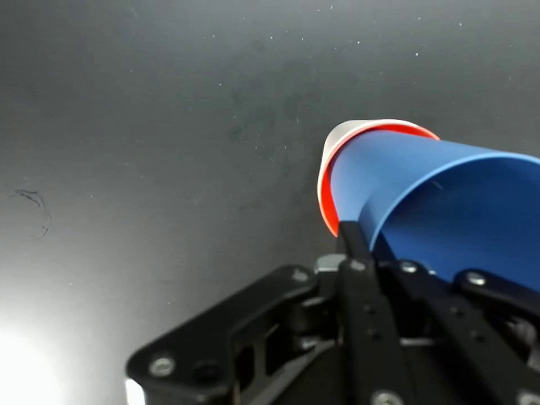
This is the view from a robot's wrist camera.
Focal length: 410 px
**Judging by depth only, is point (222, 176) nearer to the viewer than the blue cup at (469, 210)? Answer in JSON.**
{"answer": false}

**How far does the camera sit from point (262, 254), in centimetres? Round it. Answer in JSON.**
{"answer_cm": 46}

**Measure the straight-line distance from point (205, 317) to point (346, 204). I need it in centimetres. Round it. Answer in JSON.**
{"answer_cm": 12}

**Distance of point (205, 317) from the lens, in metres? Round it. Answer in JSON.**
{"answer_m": 0.10}

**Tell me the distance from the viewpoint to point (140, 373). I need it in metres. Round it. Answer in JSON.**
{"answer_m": 0.08}

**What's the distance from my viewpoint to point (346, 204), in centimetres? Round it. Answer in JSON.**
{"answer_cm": 21}

